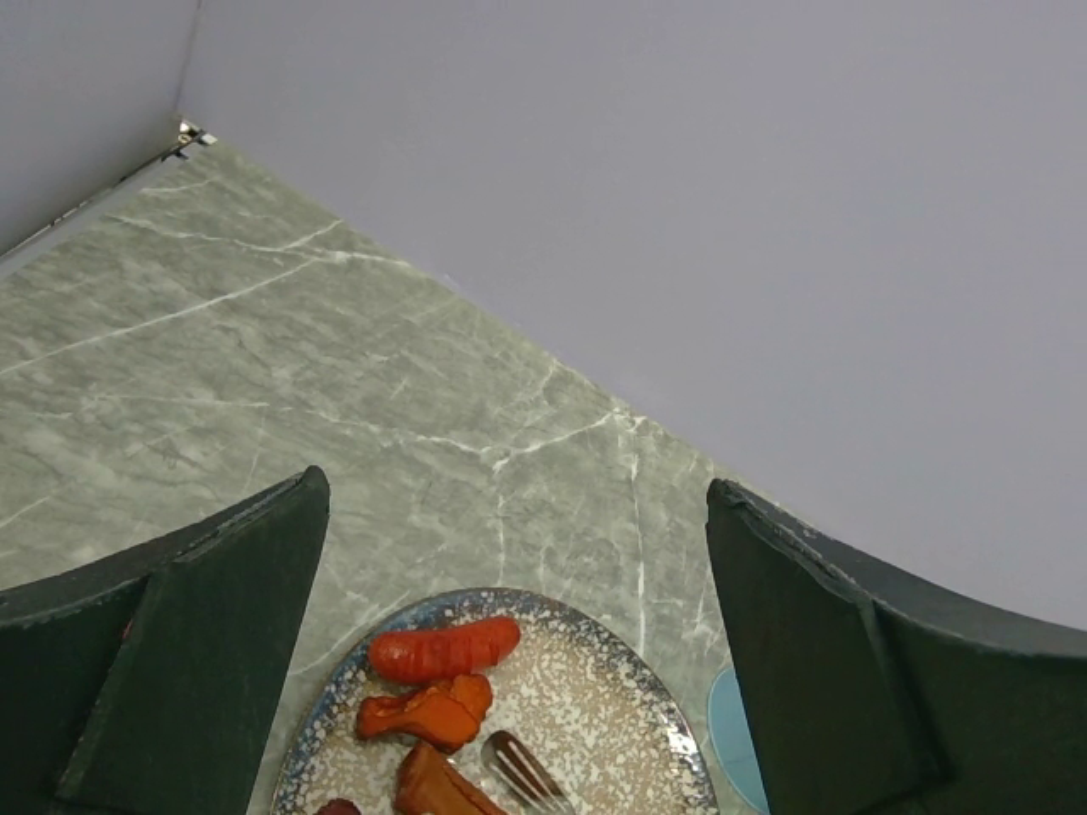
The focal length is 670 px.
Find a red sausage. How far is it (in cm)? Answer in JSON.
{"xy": [410, 657], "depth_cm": 34.7}
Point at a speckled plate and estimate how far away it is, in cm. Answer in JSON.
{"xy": [580, 696], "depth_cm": 42.1}
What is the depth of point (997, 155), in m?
0.455
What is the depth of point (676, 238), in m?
0.539
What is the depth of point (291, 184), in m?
0.562
